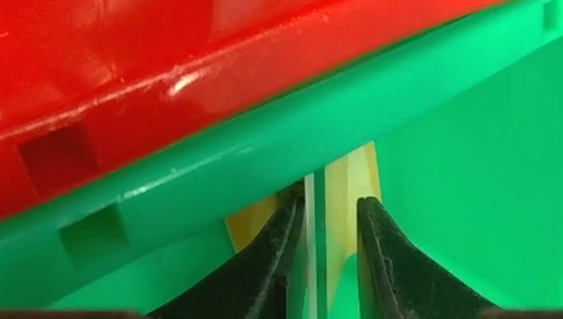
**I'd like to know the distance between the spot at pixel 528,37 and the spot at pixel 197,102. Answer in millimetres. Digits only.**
65

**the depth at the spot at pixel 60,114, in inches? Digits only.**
2.5

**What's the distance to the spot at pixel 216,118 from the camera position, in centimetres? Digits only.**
7.5

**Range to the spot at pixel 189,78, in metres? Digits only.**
0.070

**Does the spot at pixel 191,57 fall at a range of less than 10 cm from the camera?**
Yes.

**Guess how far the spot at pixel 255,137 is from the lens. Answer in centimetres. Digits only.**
7.6

